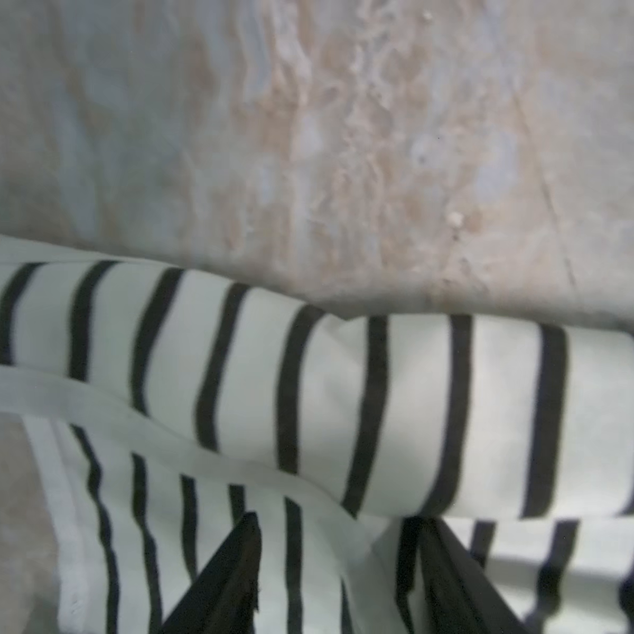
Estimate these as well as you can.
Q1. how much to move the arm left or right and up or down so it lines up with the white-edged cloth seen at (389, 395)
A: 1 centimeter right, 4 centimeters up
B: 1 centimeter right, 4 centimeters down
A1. A

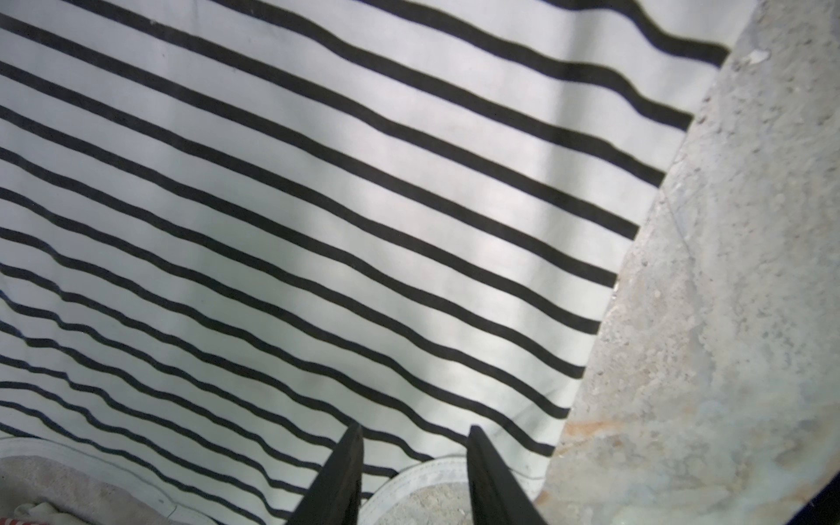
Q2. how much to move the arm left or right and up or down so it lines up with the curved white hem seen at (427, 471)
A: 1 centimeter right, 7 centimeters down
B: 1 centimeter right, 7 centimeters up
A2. A

